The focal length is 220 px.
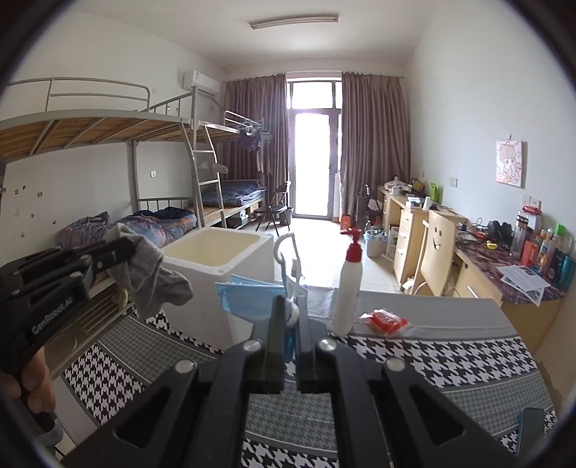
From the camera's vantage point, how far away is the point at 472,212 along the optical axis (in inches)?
51.79

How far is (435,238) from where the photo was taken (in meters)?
1.003

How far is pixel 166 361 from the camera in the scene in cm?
29.3

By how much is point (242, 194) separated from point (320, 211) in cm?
146.3

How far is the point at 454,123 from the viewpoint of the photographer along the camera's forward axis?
145.0cm

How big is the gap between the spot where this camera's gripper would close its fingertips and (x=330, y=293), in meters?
0.399

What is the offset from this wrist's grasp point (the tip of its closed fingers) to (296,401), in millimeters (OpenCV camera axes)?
(11, 178, 120)

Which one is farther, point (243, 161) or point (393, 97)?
point (243, 161)

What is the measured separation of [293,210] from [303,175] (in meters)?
0.658

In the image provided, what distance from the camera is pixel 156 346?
0.319 meters

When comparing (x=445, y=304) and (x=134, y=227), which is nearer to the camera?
(x=445, y=304)

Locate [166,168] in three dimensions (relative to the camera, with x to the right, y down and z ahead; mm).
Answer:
(-1675, -1058, 2564)

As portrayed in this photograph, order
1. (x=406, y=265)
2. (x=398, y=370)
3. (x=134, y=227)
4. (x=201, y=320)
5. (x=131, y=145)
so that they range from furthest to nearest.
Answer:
(x=131, y=145) → (x=406, y=265) → (x=134, y=227) → (x=201, y=320) → (x=398, y=370)

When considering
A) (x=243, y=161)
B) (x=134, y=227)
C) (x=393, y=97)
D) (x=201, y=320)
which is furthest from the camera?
(x=243, y=161)

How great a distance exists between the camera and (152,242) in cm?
123.2

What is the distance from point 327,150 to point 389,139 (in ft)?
3.563

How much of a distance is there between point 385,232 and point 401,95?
8.114 ft

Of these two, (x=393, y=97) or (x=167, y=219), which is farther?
(x=393, y=97)

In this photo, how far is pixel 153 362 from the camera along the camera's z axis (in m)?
0.286

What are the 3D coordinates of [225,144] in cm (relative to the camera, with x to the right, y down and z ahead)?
(-116.5, -187.6, 370.8)

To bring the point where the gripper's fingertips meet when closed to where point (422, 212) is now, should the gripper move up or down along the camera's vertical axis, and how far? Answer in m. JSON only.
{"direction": "up", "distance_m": 0.296}

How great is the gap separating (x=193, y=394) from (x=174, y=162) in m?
3.336

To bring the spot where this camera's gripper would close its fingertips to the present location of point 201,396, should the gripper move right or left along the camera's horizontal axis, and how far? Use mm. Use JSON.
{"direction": "left", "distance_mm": 32}

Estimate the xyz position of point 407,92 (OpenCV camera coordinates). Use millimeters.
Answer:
(2003, -2572, 2647)

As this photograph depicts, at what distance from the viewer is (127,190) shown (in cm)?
198.4

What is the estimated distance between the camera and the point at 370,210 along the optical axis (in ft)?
9.575

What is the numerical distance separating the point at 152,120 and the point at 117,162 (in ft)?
3.230
